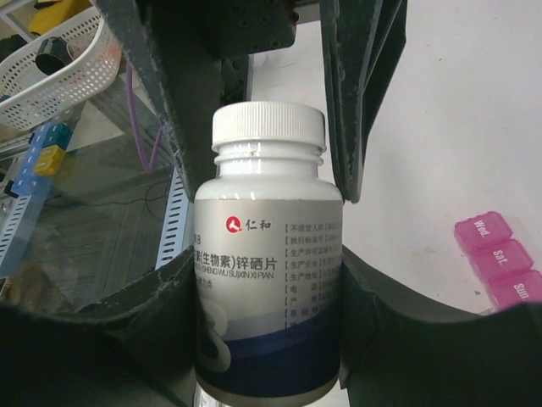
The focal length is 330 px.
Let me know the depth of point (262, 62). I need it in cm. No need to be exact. 56 cm
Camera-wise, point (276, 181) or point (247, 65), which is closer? point (276, 181)
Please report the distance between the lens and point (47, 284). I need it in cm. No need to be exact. 52 cm
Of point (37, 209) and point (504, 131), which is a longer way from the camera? point (37, 209)
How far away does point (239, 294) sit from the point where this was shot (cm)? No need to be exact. 9 cm
